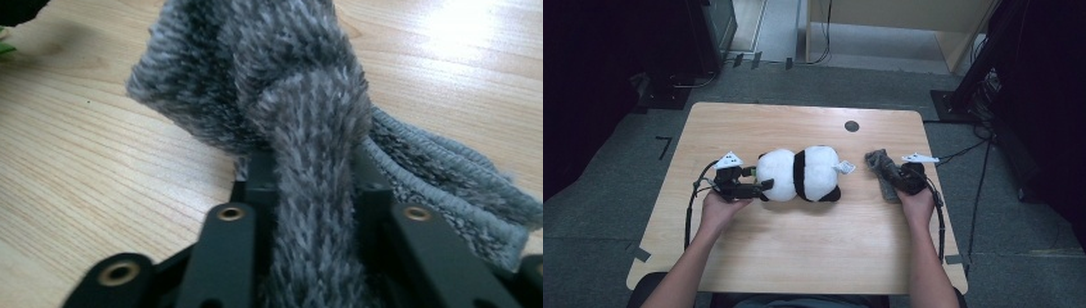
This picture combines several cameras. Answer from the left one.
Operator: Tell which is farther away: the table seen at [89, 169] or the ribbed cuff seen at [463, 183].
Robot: the table
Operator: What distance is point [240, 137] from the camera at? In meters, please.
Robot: ~0.097 m
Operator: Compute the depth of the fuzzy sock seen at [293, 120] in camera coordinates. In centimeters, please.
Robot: ~7.5 cm
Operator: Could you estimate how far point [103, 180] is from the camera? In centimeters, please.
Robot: ~13.4 cm
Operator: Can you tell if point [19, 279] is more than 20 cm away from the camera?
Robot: nope
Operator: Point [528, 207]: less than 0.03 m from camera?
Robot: nope
